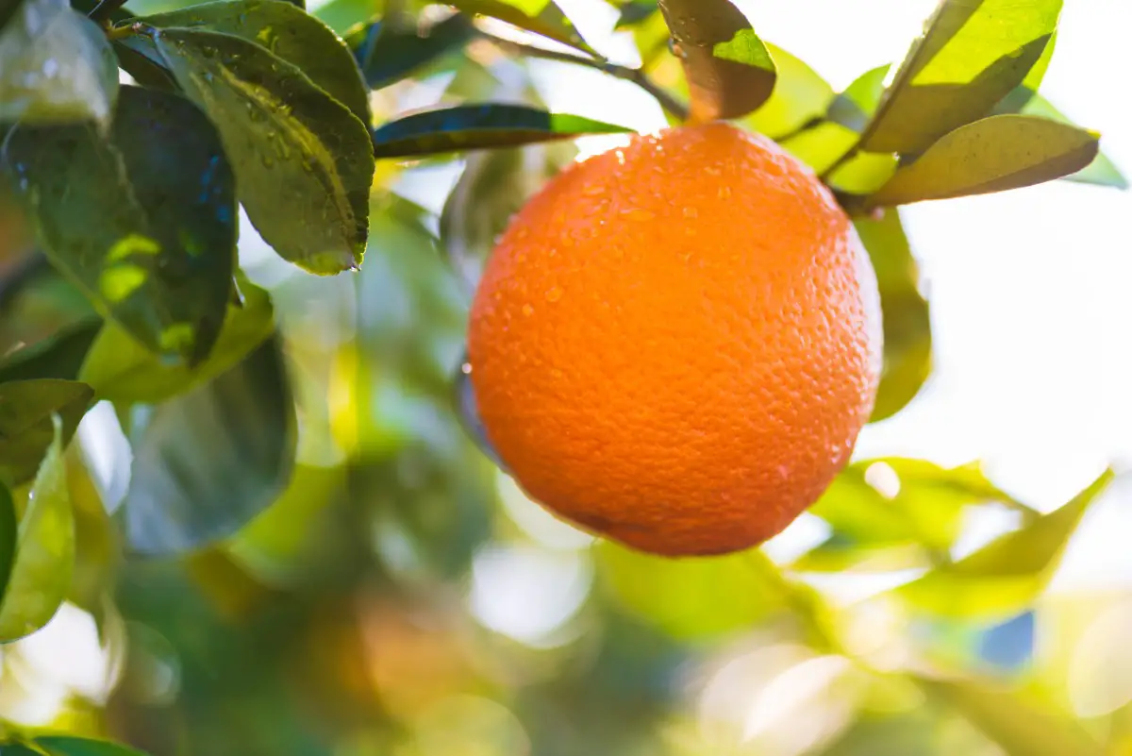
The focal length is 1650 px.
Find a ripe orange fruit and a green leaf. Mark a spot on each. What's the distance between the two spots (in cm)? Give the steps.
Ripe orange fruit: pixel (678, 341), depth ≈ 28.6 cm
Green leaf: pixel (480, 128), depth ≈ 30.5 cm
Gap in the image plane ≈ 5.3 cm
Depth gap = 30.5 − 28.6 = 1.9 cm
Total distance = √(gap in the image plane² + depth gap²) = √(5.3² + 1.9²) = 5.6 cm
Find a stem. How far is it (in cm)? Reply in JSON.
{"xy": [598, 66], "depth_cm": 31.4}
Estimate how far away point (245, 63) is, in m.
0.254
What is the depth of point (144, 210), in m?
0.264
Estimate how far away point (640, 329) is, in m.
0.287
